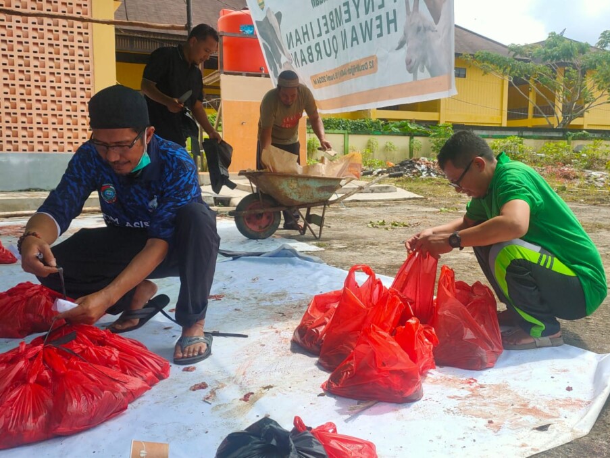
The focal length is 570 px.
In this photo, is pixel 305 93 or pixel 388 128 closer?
pixel 305 93

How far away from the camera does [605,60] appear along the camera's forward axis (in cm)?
2098

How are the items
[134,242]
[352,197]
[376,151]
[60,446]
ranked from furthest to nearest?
[376,151]
[352,197]
[134,242]
[60,446]

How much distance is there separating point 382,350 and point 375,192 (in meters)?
9.31

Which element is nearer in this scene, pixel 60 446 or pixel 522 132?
pixel 60 446

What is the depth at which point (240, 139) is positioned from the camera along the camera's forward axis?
1016 centimetres

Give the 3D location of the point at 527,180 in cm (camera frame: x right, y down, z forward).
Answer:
(96, -21, 239)

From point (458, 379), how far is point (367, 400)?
0.42 metres

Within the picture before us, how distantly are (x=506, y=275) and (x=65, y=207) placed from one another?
74.0 inches

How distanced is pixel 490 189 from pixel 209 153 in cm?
304

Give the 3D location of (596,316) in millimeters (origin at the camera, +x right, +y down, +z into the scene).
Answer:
(1595, 480, 3015)

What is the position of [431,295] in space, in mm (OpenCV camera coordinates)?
(568, 296, 2510)

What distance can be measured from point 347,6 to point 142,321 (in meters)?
2.94

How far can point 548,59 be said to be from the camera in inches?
878

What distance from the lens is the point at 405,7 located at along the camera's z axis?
3.77 m

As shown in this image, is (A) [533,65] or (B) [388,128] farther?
(A) [533,65]

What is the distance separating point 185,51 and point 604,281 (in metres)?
3.51

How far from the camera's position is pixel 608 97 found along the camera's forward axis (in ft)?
78.7

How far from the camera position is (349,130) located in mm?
17354

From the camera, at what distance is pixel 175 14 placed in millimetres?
15815

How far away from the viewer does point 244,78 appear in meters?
9.98

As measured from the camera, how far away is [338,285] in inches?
142

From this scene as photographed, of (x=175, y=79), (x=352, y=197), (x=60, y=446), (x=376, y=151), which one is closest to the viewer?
(x=60, y=446)
